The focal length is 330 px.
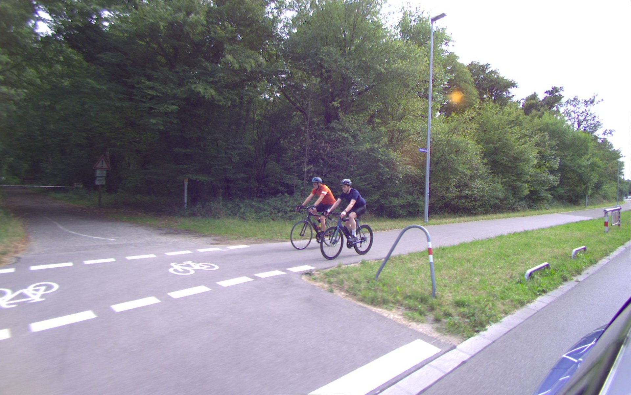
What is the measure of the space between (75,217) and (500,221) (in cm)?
1886

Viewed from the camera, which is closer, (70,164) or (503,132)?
(503,132)

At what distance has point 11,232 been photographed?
297 inches

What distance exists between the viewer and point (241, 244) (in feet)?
26.4

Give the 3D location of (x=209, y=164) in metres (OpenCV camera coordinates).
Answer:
(-4.68, -1.28, 14.94)

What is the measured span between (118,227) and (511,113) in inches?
973

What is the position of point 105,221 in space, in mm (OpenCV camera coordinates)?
(-7612, 982, 12079)

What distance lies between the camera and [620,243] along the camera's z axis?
10.0 meters

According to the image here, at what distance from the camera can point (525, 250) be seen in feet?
28.5

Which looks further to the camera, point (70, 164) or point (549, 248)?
point (70, 164)

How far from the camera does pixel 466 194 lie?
19.5 metres

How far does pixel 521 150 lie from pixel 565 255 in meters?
17.4

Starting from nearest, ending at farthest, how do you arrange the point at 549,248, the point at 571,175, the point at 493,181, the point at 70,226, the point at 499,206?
1. the point at 549,248
2. the point at 70,226
3. the point at 493,181
4. the point at 499,206
5. the point at 571,175

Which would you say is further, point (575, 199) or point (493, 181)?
point (575, 199)

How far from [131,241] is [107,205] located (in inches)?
460

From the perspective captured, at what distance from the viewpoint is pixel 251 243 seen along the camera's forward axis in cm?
845

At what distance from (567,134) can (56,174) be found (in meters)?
55.1

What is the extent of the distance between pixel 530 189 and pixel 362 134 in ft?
54.4

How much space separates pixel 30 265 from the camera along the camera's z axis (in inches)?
217

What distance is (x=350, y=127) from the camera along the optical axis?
15.1 metres

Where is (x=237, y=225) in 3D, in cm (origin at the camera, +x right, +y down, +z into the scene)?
(-252, 104, 1107)

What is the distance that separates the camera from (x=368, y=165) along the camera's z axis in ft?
50.5

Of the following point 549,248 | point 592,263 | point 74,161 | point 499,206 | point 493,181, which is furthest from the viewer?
point 74,161
